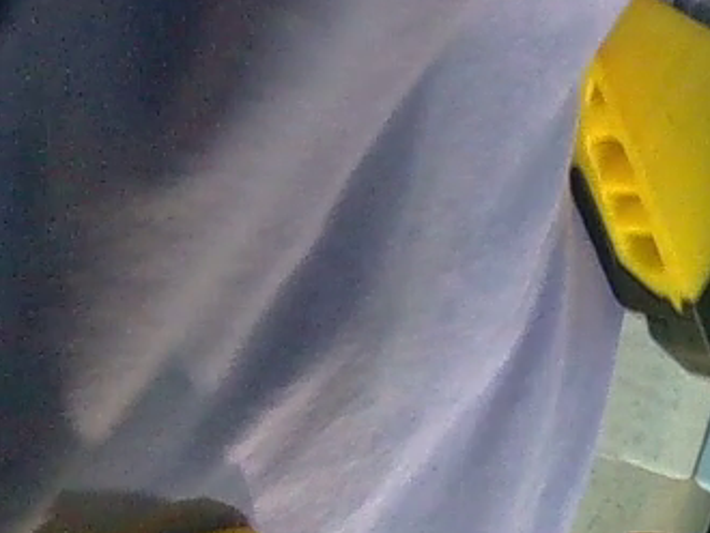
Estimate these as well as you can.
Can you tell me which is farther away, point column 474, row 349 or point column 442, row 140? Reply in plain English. Point column 474, row 349 is deeper.
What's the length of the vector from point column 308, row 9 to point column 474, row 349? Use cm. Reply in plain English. 6.4 cm or so.
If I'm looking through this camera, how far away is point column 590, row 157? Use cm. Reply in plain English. Around 16.8 cm.
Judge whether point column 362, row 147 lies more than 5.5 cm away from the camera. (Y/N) Y
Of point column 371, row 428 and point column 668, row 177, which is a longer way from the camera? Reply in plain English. I think point column 668, row 177.
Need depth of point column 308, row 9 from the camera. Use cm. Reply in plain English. Roughly 8.2 cm.
